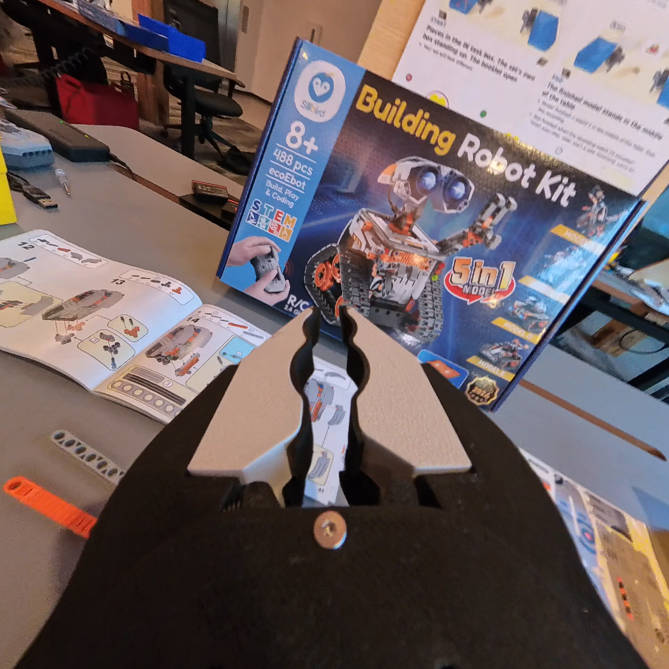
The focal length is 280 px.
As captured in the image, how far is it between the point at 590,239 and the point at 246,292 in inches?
12.45

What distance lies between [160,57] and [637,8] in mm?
2107

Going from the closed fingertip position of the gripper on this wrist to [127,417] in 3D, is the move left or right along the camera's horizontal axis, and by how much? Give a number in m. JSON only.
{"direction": "left", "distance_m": 0.141}

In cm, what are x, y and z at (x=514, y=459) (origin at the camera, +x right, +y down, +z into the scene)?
(4.2, 2.9, 6.6)

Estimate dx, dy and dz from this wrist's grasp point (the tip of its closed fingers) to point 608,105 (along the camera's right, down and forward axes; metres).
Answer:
(0.265, -0.207, 0.117)

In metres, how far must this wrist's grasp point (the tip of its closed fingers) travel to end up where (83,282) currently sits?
0.25

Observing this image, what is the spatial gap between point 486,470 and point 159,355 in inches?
9.42

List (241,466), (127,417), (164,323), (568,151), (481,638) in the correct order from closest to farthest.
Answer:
1. (481,638)
2. (241,466)
3. (127,417)
4. (164,323)
5. (568,151)

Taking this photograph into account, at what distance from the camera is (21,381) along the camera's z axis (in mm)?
187

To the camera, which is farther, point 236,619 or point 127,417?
point 127,417

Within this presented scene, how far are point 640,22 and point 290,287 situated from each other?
15.46 inches

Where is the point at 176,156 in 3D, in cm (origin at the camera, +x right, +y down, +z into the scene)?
(-31.3, -35.3, 55.7)

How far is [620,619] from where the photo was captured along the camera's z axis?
0.20 meters

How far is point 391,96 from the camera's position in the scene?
0.773 ft

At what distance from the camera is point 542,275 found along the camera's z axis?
9.81 inches

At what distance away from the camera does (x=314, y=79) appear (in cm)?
24.0

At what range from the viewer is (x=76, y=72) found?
196.8 cm

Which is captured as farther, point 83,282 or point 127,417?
point 83,282

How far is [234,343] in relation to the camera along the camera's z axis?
0.26 m

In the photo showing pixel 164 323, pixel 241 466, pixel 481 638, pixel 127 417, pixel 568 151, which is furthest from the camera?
pixel 568 151

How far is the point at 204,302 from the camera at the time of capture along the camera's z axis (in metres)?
0.30

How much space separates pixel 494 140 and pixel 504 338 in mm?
170

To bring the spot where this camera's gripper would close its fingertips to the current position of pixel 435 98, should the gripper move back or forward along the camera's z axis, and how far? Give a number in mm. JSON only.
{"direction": "forward", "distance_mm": 141}

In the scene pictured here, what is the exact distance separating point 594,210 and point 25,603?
0.43 m

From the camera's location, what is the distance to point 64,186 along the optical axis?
35.6 centimetres

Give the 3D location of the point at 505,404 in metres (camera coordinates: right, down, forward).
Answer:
(0.210, 0.085, 0.345)
